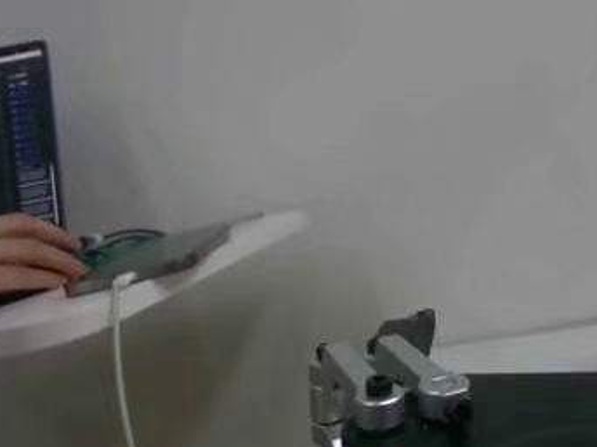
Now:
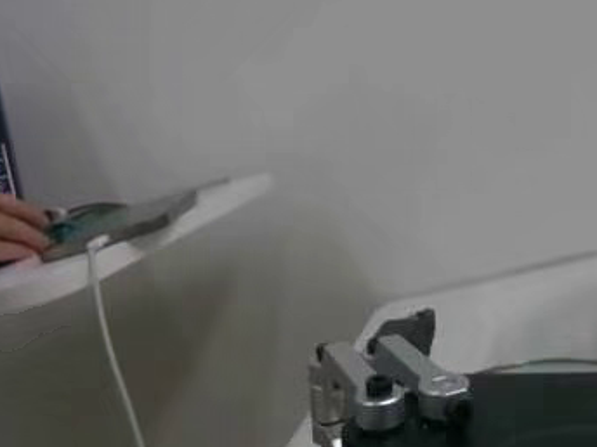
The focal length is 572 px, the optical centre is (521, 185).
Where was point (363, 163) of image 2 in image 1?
[399, 204]
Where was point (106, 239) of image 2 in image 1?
[133, 277]
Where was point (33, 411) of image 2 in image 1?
[55, 432]
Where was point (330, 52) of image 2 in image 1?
[374, 91]
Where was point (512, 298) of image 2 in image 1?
[544, 356]
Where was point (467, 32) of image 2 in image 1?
[513, 76]
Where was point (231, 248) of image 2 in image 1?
[261, 281]
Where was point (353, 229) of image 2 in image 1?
[383, 270]
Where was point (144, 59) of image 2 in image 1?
[193, 89]
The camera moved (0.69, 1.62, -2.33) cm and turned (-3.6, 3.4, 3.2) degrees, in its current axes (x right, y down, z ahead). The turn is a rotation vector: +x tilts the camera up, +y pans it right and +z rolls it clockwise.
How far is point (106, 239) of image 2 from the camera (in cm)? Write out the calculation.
In image 1: (133, 277)
Lens distortion: small
Corrected for the turn = (133, 277) rotated by (3.6, -3.4, -3.2) degrees = (90, 267)
Disparity in y = 267 - 239 = 28 px
Pixels from centre = 267 - 185 = 82 px
Depth = (focal length * move down - pixels from centre * move ahead) / disparity = (572 * 1.62 - 82 * (-2.33)) / 28 = (926.64 - (-191.06)) / 28 = 1117.7 / 28 = 39.9 cm
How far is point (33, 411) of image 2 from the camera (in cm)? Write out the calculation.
In image 1: (55, 432)
Lens distortion: too large to triangulate
Depth ≈ 80.6 cm
